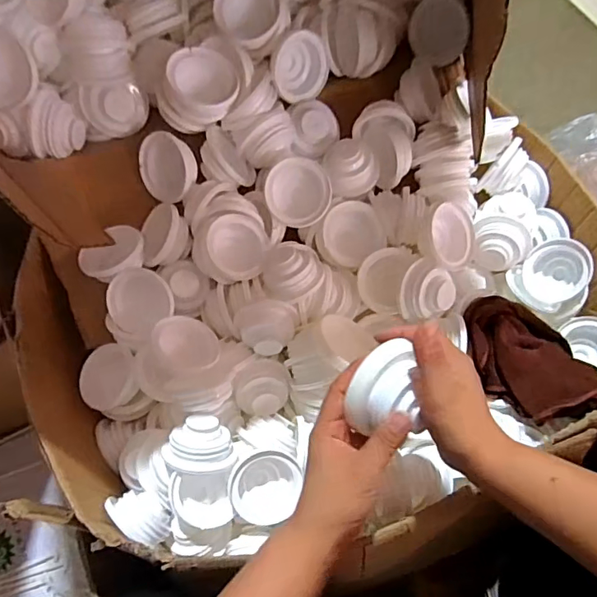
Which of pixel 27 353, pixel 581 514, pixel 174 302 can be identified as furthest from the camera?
pixel 174 302

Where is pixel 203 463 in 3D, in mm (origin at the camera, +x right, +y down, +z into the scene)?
(-95, 169, 477)

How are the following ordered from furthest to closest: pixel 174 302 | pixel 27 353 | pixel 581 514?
pixel 174 302 > pixel 27 353 > pixel 581 514

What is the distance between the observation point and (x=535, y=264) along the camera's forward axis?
62.1 cm

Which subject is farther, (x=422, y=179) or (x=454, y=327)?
(x=422, y=179)

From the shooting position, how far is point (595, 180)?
25.46 inches

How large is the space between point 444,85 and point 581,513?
55.0 cm

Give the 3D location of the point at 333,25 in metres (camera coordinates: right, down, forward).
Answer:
(0.043, -0.315, 0.647)

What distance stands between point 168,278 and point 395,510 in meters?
0.355

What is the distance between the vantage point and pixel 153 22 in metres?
0.617

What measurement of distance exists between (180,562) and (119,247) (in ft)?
1.157

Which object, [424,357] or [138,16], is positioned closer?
[424,357]

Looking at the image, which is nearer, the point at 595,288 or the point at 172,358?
the point at 172,358

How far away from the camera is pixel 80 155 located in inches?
24.35

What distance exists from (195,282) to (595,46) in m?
1.363

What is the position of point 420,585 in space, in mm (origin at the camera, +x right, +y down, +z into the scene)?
(188, 443, 693)

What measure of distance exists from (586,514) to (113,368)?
0.480 metres

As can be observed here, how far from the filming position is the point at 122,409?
0.543 meters

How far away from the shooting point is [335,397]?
367 millimetres

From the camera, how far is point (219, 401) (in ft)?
1.676

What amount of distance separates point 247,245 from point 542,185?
0.372 m

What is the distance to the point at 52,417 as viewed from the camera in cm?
48.6

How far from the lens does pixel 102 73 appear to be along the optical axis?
0.587 m
